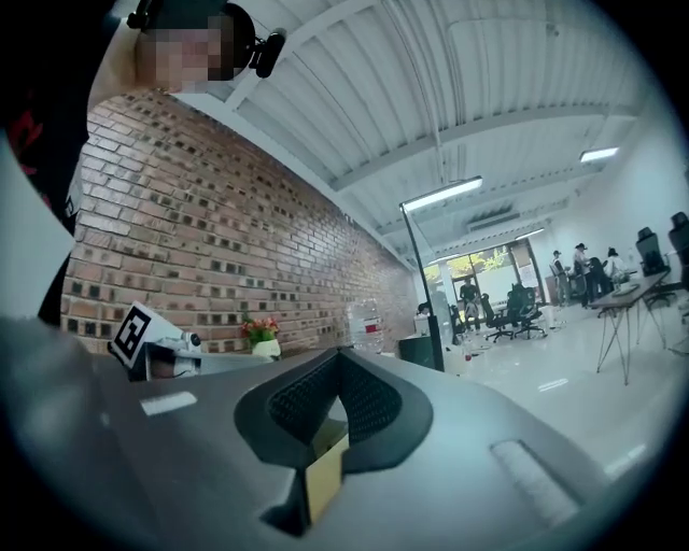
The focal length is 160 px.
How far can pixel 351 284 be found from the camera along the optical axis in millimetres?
1685

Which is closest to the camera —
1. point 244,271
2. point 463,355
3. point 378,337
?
point 463,355

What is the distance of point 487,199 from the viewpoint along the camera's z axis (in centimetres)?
237.5

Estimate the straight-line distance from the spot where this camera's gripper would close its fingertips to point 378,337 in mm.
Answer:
1124

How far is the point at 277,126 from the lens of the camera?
121.2 cm

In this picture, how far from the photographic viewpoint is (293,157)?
4.454ft

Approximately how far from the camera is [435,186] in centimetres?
231.9

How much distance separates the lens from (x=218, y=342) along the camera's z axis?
21.80 inches

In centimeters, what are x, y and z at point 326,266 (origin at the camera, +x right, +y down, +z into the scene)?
(-14.7, -1.8, 139.4)

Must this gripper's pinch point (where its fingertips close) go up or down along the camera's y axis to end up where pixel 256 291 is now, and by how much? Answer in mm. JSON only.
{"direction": "down", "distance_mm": 67}

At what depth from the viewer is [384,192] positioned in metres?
2.421

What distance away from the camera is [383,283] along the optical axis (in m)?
2.633

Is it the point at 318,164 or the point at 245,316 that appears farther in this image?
the point at 318,164

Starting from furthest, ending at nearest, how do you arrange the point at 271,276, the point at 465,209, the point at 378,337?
the point at 465,209, the point at 378,337, the point at 271,276

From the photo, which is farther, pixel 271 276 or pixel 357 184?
pixel 357 184

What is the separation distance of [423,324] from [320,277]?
373.8 centimetres

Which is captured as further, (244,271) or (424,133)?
(424,133)

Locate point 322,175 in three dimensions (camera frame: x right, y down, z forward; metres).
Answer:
(-0.280, -1.215, 1.961)

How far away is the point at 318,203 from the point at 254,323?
49.56 inches

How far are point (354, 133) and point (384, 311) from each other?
231.2 centimetres

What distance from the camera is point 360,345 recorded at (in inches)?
43.16

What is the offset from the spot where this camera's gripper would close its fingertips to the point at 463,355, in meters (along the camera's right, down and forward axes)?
(0.511, 0.316, 0.439)

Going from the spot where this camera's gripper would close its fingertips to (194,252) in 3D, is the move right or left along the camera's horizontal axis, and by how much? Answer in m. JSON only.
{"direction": "left", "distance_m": 0.639}

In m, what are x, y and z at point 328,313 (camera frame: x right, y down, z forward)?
(-0.117, 0.357, 1.247)

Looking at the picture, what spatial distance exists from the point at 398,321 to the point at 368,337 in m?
2.043

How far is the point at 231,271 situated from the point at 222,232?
0.202 meters

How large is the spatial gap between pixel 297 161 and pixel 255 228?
98.0 centimetres
